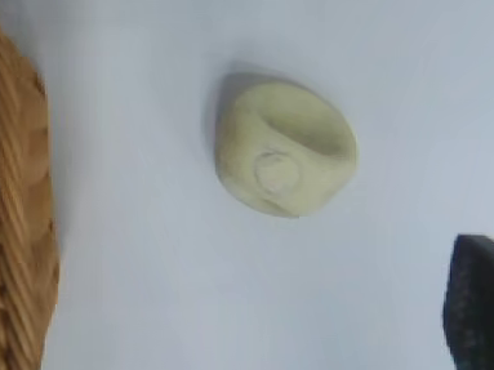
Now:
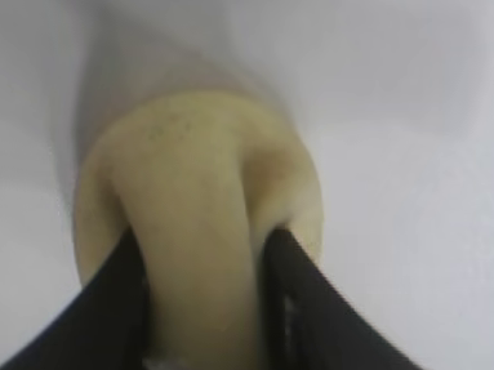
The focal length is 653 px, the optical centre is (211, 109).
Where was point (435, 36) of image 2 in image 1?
[399, 64]
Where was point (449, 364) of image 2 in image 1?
[413, 257]
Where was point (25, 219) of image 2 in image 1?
[195, 146]
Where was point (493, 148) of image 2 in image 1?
[429, 123]
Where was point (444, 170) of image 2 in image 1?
[405, 134]
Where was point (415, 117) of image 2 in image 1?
[391, 105]
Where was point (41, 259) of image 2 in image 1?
[200, 170]
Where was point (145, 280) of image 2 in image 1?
on the gripper
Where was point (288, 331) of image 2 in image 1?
on the gripper
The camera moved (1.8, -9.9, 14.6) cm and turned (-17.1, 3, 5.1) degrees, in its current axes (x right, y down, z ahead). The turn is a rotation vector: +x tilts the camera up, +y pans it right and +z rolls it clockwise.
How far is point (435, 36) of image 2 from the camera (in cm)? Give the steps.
In image 1: (399, 64)
Lens distortion: small
With the camera's turn undone = (399, 64) rotated by (17.1, -3, -5.1) degrees = (360, -156)
Parallax in y = -156 - 36 = -192 px
Pixels from centre = -156 - 109 = -265 px
Depth = (focal length · move down - pixels from centre · move ahead) / parallax = (653 · (-9.9) - (-265) · 14.6) / (-192) = (-6464.7 - (-3869)) / (-192) = -2595.7 / (-192) = 13.5 cm
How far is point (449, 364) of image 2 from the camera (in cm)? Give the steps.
In image 1: (413, 257)
Lens distortion: too large to triangulate
Depth by eye ≈ 17.2 cm
